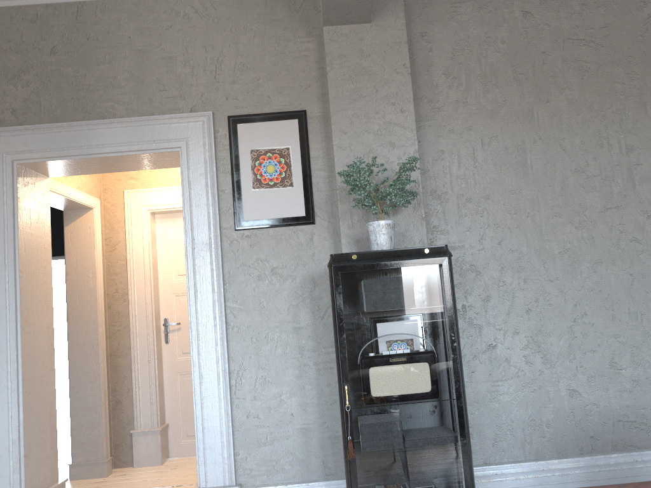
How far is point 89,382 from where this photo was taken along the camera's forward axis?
15.2 feet

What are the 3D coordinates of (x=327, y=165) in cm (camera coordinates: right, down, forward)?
(-13, -45, 326)

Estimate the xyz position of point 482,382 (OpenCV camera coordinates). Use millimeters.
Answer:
(744, 777, 3149)

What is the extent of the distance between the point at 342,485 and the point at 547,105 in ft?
8.08

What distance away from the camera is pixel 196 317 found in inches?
123

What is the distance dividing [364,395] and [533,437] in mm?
1195

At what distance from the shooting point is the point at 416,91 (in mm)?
3319

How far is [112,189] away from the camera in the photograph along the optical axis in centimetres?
504

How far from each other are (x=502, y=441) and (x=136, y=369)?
3.22 metres

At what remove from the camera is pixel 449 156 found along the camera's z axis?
3282 millimetres

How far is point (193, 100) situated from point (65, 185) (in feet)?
5.34

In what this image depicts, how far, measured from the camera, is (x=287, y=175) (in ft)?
10.6

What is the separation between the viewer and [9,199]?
10.5ft

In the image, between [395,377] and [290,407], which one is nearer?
[395,377]

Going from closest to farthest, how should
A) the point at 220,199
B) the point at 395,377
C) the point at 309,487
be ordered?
the point at 395,377 → the point at 309,487 → the point at 220,199

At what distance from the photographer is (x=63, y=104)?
3.27m

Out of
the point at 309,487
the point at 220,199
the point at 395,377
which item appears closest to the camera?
the point at 395,377

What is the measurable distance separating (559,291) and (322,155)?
5.14ft

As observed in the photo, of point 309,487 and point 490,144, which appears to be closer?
point 309,487

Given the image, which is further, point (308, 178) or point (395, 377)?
point (308, 178)

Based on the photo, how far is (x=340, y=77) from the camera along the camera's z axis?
10.2 feet

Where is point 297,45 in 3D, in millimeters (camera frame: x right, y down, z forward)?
(-312, -1177, 3336)

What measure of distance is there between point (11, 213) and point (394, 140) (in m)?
2.20
